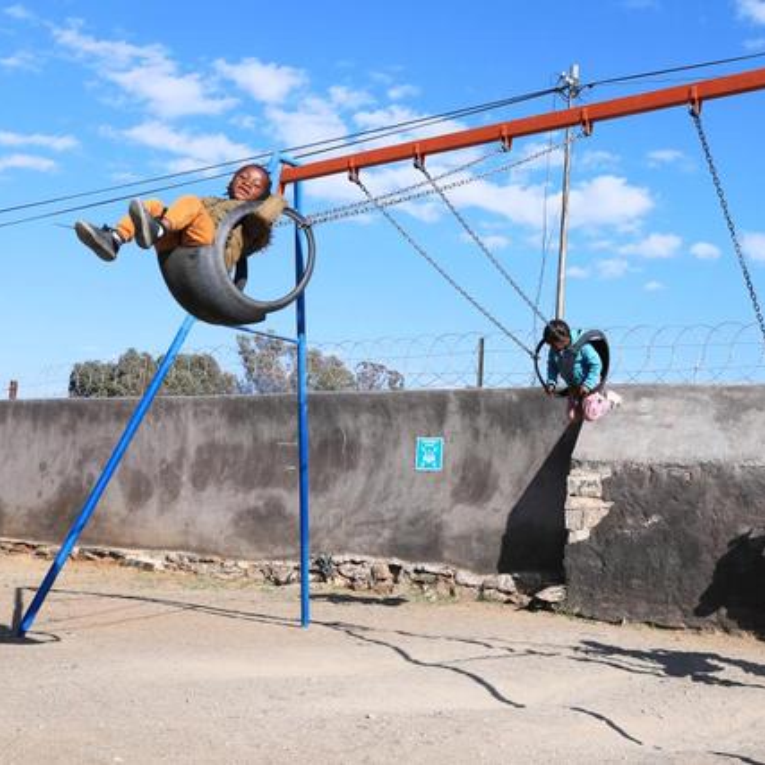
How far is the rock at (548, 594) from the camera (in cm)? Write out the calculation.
Edges: (533, 596), (566, 596)
True size ≈ 29.4 cm
Size in the image = 566 − 533 = 33 px
Focal length ≈ 1040 px
Distance = focal length × true size ÷ size in the image = 1040 × 29.4 ÷ 33 = 926.5 cm
